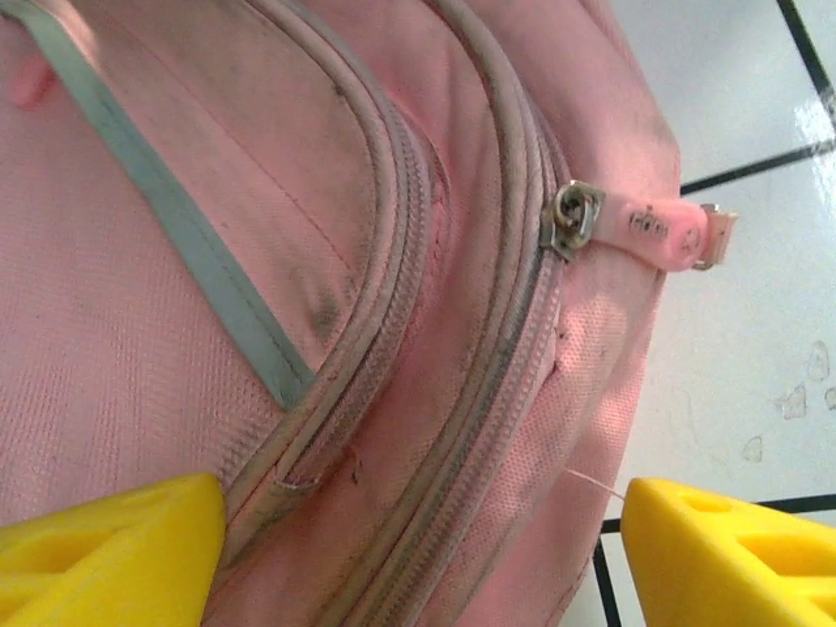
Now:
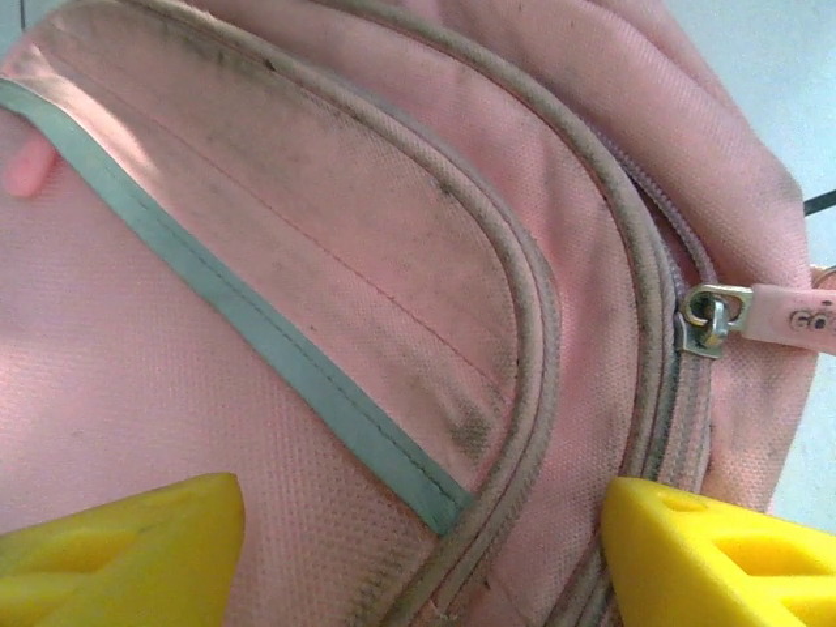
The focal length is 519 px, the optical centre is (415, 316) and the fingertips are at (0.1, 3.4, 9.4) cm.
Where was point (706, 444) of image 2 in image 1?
[551, 342]
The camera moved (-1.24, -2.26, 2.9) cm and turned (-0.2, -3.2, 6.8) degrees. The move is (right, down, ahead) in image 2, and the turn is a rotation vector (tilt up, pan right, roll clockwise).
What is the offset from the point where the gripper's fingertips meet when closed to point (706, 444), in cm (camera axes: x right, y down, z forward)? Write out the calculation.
Match in image 1: (551, 342)
Lens distortion: small
With the camera's turn undone = (551, 342) rotated by (0.2, 3.2, -6.8) degrees = (584, 322)
Parallax in x = 584 - 706 = -122 px
Pixels from centre = 584 - 415 = 169 px
Depth = (focal length * move right - pixels from centre * move ahead) / parallax = (519 * (-1.24) - 169 * 2.9) / (-122) = (-643.56 - 490.1) / (-122) = -1133.66 / (-122) = 9.3 cm
Right of the camera = (x - centre x) * depth / focal length = (706 - 415) * 9.3 / 519 = 5.2 cm
Down from the camera = (y - centre y) * depth / focal length = (444 - 316) * 9.3 / 519 = 2.3 cm
From the fingertips = (right, down, depth) - fingertips = (5.2, 2.3, 9.3) - (0.1, 3.4, 9.4) = (5.1, -1.1, -0.1) cm
Would closing now pinch that exact spot? no
